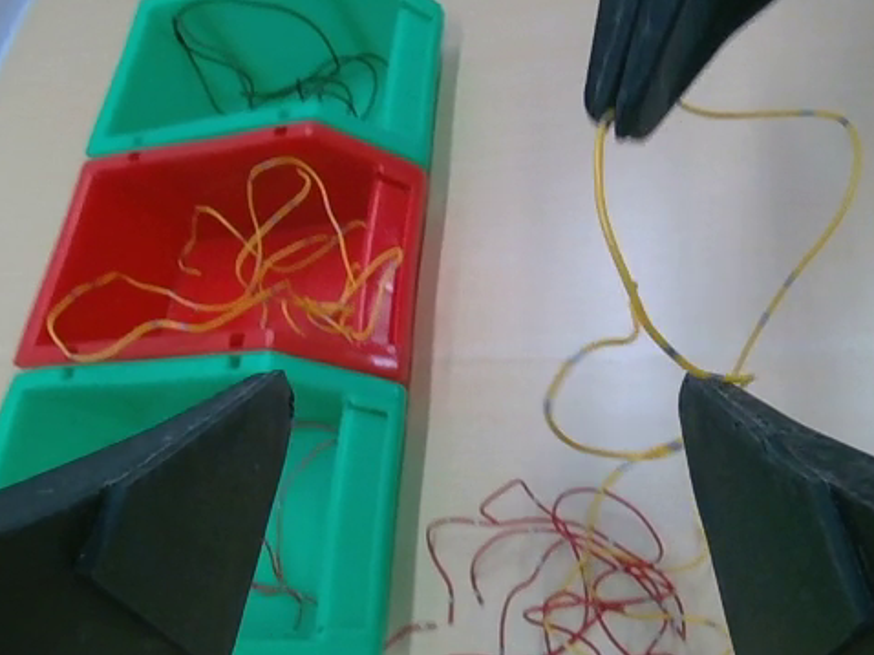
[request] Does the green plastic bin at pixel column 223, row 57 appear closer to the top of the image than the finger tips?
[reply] Yes.
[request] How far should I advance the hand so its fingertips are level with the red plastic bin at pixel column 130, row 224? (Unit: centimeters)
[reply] 20.4 centimeters.
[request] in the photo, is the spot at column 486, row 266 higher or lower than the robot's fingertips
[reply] Higher.
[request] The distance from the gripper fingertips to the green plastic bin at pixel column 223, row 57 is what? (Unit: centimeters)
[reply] 40.1 centimeters.
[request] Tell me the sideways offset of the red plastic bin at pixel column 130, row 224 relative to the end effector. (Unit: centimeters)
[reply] 20.6 centimeters to the left.
